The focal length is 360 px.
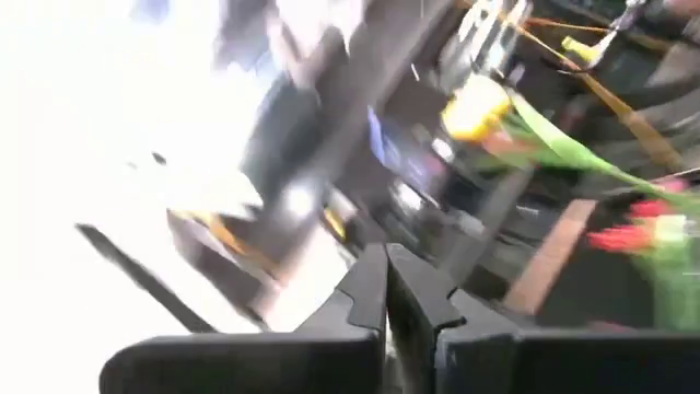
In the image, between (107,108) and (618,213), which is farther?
(107,108)

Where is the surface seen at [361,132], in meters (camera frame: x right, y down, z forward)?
(0.036, -0.424, 2.304)

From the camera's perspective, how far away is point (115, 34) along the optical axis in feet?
5.759

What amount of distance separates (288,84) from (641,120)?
254.4 cm

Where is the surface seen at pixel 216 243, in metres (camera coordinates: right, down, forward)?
(-0.793, 0.256, 2.001)

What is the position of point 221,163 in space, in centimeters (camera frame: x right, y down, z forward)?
(-77.0, -19.8, 202.5)

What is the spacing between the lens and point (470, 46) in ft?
8.434

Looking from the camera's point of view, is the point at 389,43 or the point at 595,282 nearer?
the point at 595,282

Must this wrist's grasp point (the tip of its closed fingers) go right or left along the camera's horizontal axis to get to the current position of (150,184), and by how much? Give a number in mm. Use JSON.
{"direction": "left", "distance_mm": 1050}

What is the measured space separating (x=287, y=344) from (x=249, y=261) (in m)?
2.067

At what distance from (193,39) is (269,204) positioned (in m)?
1.028

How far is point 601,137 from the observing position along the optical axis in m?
2.718

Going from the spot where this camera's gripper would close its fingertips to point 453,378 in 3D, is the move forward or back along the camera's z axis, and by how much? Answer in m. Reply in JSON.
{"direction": "back", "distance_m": 0.055}

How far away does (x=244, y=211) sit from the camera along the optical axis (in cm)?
206.4

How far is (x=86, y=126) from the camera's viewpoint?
1.646 meters

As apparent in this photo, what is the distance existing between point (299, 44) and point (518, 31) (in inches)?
64.99

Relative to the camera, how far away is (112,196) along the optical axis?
165.6 cm

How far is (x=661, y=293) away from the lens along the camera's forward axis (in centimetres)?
46.2

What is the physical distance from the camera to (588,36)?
2.676 meters

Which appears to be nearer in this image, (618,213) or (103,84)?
(618,213)

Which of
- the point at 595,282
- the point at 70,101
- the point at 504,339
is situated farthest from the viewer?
the point at 70,101

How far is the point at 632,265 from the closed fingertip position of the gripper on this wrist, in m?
0.629

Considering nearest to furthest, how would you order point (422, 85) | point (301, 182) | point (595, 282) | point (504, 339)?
point (504, 339), point (595, 282), point (301, 182), point (422, 85)

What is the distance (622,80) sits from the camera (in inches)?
104.81

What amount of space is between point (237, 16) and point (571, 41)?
238.4 cm

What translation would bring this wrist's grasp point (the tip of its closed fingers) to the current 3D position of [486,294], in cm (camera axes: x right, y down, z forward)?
(37.6, 26.8, 93.8)

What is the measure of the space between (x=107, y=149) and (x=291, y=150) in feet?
3.127
